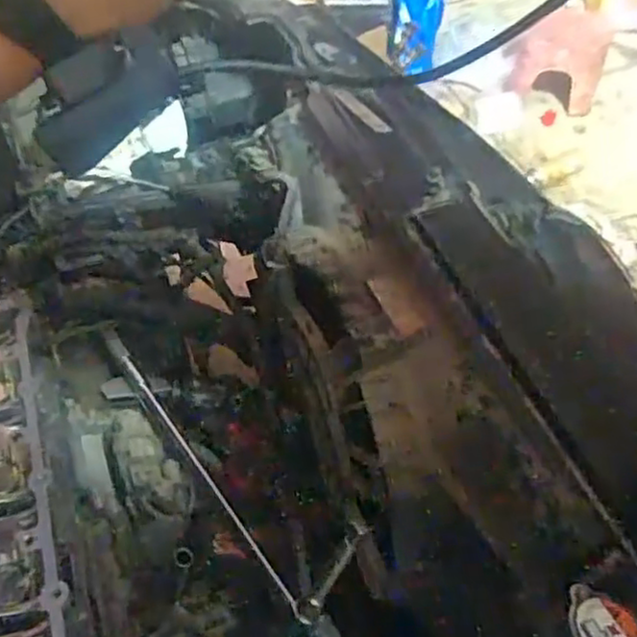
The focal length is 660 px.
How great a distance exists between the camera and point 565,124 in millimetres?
2163

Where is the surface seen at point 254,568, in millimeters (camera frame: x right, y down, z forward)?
(-69, 265, 675)

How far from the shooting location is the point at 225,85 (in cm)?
103.9

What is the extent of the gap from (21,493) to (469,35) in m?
2.18

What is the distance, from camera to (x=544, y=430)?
1.817 feet

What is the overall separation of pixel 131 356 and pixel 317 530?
31.2cm

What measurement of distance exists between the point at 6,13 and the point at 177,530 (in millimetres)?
565

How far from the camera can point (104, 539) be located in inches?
26.68

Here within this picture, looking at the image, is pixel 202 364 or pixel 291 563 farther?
pixel 202 364

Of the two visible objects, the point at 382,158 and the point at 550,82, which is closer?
the point at 382,158

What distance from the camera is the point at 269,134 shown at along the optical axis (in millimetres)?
843

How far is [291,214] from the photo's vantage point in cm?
81.0

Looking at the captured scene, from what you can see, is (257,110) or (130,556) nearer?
(130,556)

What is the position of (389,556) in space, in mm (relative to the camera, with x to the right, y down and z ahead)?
(66, 231, 637)

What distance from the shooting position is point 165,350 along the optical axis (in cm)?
83.3

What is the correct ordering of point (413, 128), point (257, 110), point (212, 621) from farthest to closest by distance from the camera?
point (257, 110) → point (413, 128) → point (212, 621)

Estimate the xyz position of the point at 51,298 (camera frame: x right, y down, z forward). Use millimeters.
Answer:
(-337, -25, 799)

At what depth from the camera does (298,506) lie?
74.2cm

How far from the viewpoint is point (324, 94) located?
809mm

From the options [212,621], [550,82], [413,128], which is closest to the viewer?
[212,621]

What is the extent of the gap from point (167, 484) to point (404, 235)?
358 mm

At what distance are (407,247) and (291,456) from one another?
0.29 metres

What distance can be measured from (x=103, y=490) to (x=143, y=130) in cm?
55.8
